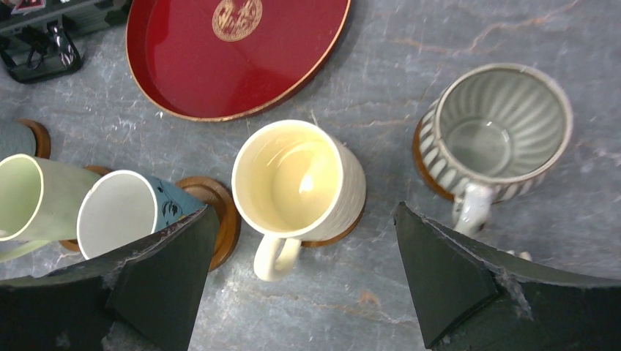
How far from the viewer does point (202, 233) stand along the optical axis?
0.127 meters

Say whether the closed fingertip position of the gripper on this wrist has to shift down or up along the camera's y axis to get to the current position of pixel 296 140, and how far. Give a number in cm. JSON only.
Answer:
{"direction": "up", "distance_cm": 5.0}

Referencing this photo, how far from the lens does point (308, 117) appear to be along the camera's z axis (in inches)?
13.81

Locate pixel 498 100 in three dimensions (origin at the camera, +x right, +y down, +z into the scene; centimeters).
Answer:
(16.3, -6.6, 27.0)

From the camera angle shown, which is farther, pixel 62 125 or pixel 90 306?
pixel 62 125

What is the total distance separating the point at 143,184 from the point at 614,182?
0.398 m

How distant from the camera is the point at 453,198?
0.936 feet

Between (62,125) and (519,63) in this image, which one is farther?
(62,125)

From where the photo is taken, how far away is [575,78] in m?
0.287

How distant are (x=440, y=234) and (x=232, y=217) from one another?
269 millimetres

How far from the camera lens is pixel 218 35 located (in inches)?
15.88

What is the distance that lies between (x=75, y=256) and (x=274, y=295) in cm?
27.4

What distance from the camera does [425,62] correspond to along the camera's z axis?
1.074 feet

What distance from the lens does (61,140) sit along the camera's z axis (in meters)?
0.447

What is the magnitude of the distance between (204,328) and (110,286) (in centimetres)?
30.6

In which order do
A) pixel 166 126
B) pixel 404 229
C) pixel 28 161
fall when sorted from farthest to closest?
pixel 166 126 → pixel 28 161 → pixel 404 229

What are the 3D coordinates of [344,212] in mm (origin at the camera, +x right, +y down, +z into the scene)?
(28, 28, 249)

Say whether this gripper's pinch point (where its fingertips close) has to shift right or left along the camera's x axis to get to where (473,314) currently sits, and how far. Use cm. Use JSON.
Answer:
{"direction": "right", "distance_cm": 4.3}

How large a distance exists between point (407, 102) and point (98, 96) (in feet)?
1.373

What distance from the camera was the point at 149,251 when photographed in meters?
0.089

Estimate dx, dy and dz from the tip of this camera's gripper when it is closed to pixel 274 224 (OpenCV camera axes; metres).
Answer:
(-0.029, 0.025, 0.128)

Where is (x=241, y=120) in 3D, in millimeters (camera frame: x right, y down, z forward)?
(-80, -66, 373)

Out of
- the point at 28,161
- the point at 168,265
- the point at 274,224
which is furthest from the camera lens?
the point at 28,161

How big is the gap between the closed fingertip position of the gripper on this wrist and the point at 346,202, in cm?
9.5

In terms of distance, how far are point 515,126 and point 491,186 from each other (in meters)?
0.092

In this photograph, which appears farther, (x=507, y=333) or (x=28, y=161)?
(x=28, y=161)

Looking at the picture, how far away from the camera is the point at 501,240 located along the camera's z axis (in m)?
0.277
